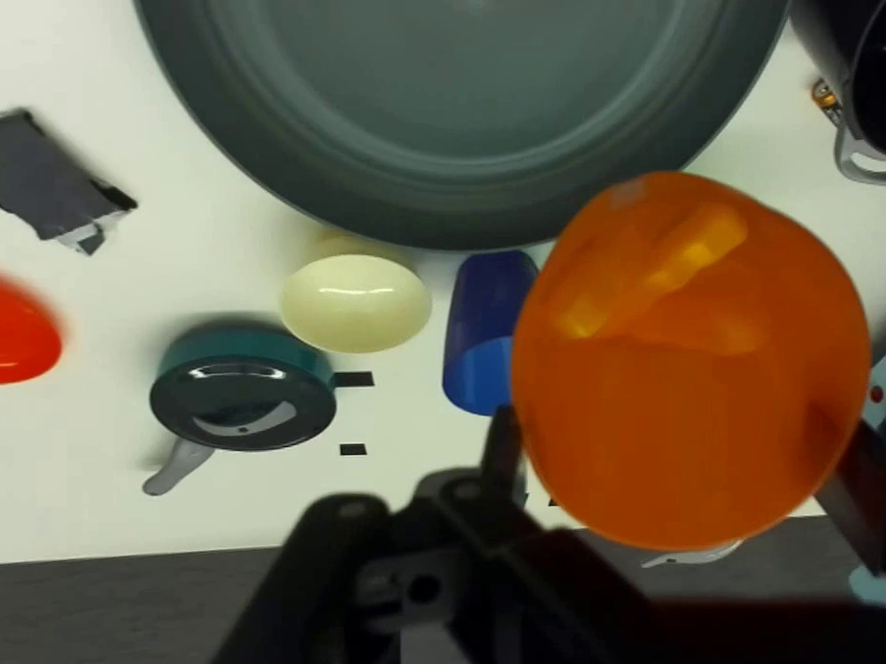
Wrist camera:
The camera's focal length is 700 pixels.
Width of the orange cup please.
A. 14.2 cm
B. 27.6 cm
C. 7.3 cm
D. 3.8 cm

C.

